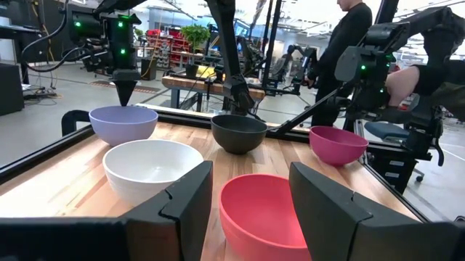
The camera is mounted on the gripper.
Suppose someone pokes the blue bowl @ (123, 124) so it slides left in the picture; does it go toward the centre or away from the centre of the frame?
Answer: Away from the centre
Measuring x from the photo's centre, increasing to the right, is the blue bowl @ (123, 124)'s horizontal error positive or negative?
Answer: Negative
